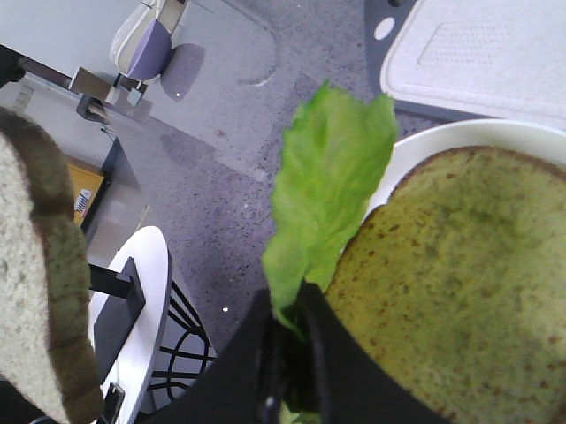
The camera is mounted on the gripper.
Input: How big is the sideways gap from the hand to the plate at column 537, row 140, and which way? Tell me briefly.
Output: 3.4 inches to the right or so.
